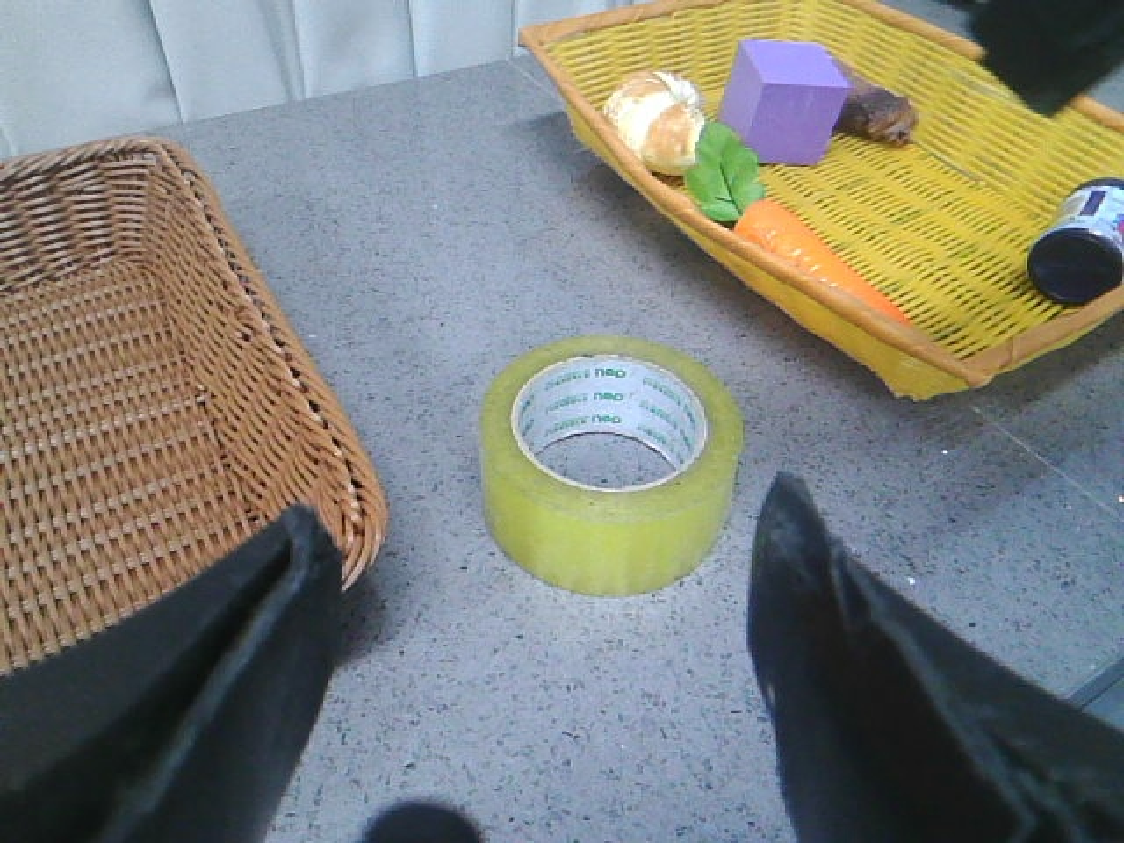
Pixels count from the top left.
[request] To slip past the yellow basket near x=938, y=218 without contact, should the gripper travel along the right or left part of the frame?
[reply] left
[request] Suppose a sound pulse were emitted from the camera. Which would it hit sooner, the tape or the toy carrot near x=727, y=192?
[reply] the tape
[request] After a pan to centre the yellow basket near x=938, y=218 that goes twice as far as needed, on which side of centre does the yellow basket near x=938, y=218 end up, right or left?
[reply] left
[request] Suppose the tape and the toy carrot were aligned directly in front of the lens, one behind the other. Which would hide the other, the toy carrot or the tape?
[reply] the tape
